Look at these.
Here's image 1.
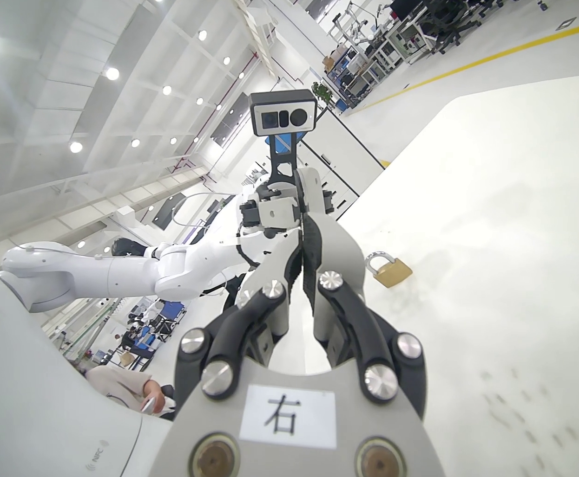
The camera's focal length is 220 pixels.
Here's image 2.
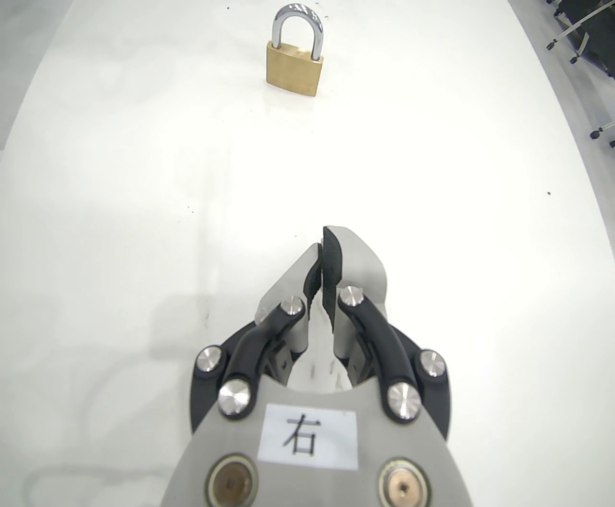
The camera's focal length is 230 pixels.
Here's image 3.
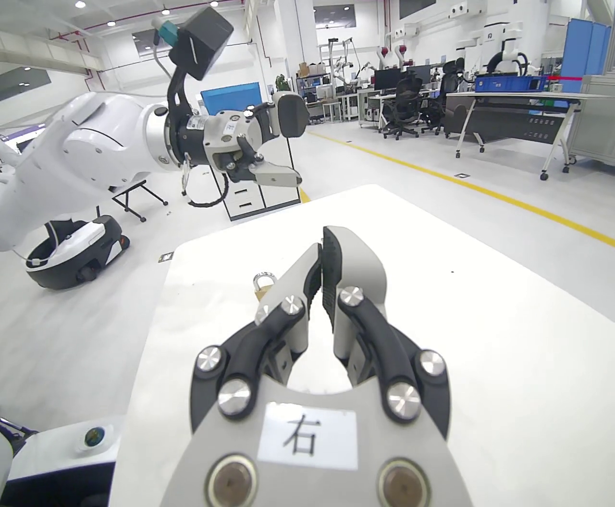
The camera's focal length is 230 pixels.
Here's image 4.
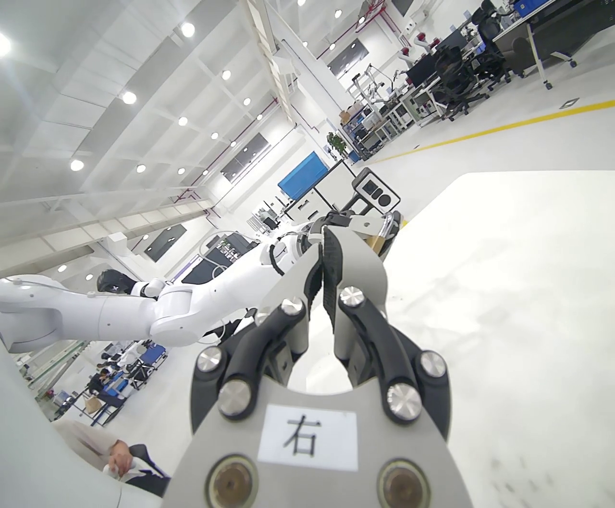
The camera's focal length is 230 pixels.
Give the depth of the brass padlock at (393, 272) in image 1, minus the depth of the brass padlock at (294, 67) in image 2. 0.13 m.
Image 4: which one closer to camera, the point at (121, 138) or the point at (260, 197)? The point at (121, 138).
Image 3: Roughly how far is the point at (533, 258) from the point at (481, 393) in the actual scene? 1.53 m.
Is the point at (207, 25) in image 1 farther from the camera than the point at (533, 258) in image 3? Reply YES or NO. YES.
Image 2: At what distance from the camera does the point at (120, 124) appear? 0.17 m.
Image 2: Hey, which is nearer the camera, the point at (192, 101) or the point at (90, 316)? The point at (90, 316).
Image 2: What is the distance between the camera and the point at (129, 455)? 0.12 m.
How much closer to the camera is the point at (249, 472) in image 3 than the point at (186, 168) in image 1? 6.10 m.
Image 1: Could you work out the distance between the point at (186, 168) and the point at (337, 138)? 5.47 m.
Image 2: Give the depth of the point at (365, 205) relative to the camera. 0.18 m.
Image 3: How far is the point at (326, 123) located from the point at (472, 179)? 4.99 m.
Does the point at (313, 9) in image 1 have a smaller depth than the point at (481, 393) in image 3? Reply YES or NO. NO.
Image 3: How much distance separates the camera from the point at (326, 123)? 6.29 m.
